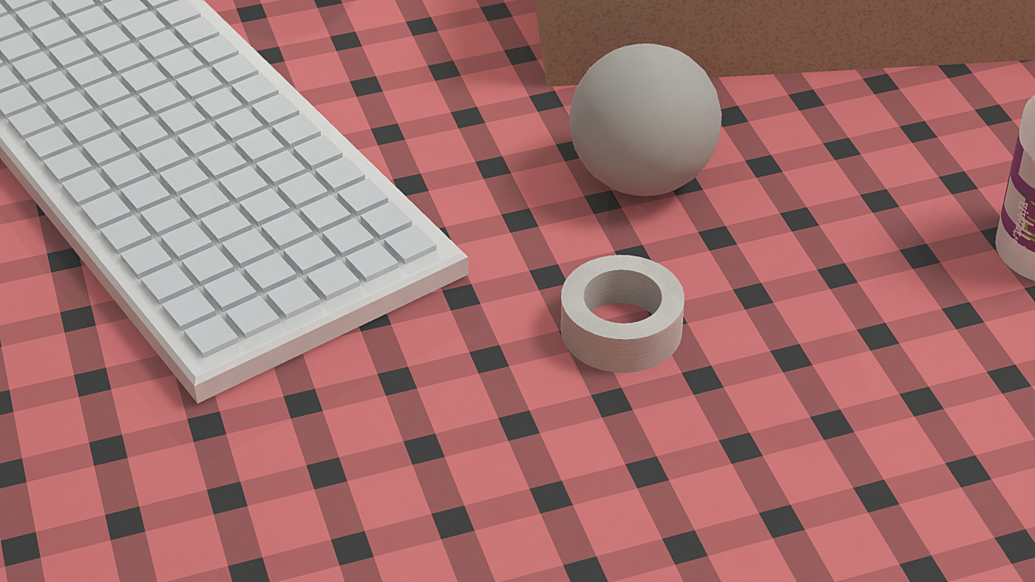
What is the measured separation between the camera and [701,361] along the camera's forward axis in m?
0.772

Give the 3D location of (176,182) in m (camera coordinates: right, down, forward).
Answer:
(-0.149, -0.048, 0.831)

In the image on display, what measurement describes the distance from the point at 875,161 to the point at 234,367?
1.016 ft

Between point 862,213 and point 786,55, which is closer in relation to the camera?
point 862,213

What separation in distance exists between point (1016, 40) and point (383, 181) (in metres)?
0.316

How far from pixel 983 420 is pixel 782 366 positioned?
8.2cm

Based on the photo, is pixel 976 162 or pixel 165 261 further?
pixel 976 162

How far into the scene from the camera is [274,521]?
0.712m

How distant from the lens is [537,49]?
93.0 centimetres

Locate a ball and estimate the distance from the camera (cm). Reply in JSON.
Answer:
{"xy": [645, 120], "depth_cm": 80.1}

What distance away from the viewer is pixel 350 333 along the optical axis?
2.577ft

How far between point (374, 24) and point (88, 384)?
0.881ft

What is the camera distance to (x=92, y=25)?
3.013ft

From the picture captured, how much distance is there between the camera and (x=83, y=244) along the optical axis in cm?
80.8

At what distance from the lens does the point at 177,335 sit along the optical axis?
765mm

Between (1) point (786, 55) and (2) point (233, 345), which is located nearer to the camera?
(2) point (233, 345)

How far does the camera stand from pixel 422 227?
2.665 feet

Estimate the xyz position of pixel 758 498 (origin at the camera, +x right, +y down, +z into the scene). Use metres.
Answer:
(0.091, 0.079, 0.718)
